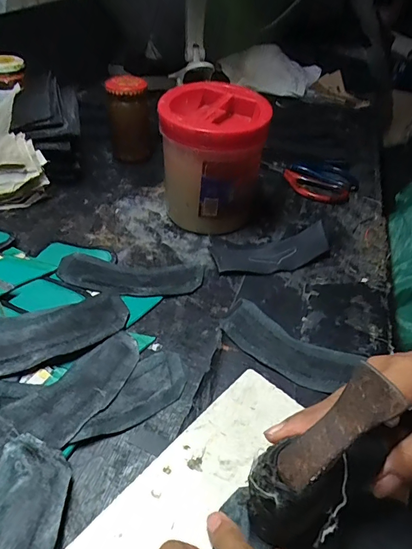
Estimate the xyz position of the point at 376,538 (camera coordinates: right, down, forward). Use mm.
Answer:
(99, 153, 229)

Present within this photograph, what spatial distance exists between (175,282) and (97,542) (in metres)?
0.239

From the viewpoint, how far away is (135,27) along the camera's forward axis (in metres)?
0.911

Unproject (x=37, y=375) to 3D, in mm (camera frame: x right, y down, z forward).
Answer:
(-131, 78, 305)

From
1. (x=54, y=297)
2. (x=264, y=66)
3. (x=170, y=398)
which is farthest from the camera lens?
(x=264, y=66)

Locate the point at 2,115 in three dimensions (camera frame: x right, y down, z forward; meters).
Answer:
(-0.276, -0.216, 0.534)

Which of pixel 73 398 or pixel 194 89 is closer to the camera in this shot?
pixel 73 398

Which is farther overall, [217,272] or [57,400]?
[217,272]

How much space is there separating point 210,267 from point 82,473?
23.6 cm

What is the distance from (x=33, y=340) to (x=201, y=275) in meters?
0.177

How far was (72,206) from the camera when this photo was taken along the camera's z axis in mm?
513

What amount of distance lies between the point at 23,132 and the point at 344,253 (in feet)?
1.359

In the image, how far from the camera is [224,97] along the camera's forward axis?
0.449 meters

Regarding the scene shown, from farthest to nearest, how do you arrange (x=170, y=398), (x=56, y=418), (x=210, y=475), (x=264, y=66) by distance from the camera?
1. (x=264, y=66)
2. (x=170, y=398)
3. (x=56, y=418)
4. (x=210, y=475)

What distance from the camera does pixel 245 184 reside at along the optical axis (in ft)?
1.453

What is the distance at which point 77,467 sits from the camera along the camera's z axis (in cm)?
27.0

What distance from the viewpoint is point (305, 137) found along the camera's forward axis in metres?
0.715

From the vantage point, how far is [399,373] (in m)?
0.215

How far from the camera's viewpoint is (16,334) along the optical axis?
1.049 feet

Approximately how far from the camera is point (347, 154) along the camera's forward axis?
66.5 centimetres

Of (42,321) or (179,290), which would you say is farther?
(179,290)

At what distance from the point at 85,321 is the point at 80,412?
0.083m

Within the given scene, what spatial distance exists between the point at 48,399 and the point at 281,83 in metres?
0.791
